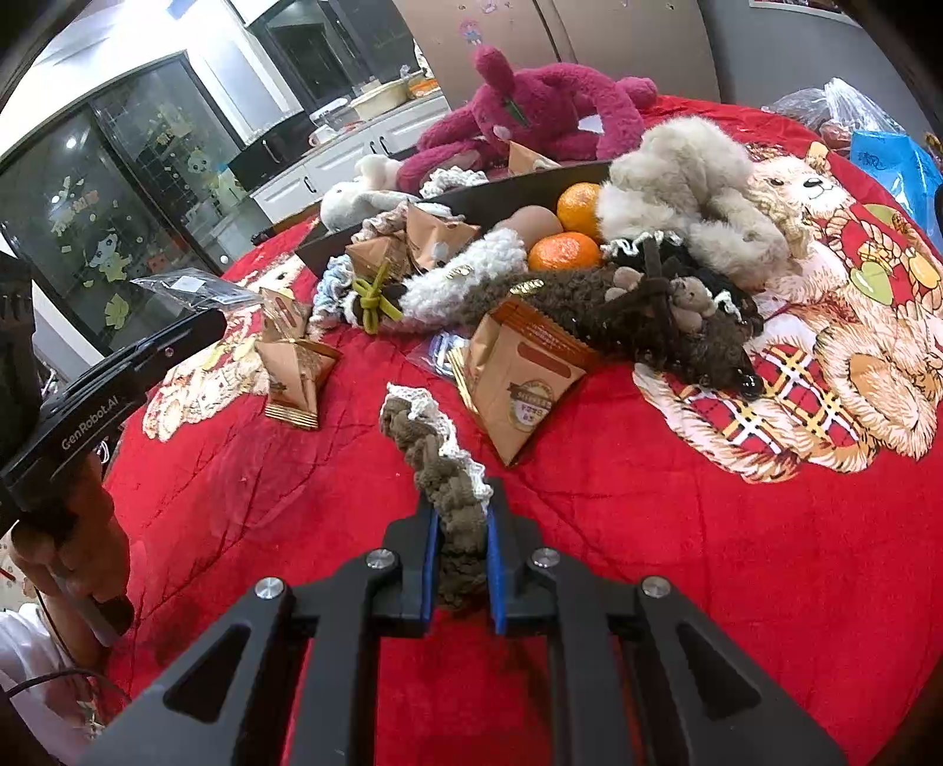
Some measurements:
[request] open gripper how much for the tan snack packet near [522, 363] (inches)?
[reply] Roughly 1.5 inches
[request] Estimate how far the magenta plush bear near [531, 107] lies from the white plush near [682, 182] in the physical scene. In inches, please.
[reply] Roughly 7.5 inches
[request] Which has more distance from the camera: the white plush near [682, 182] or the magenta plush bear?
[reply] The magenta plush bear
